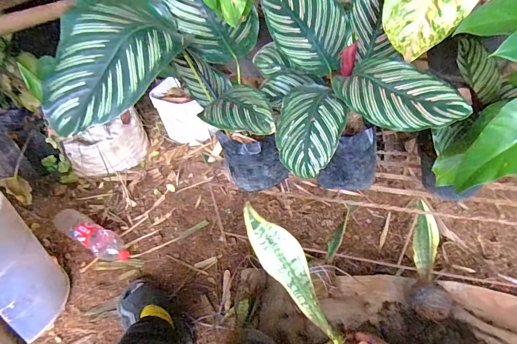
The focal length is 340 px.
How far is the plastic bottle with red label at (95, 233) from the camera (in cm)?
112.8
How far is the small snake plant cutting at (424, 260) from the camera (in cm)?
88.8
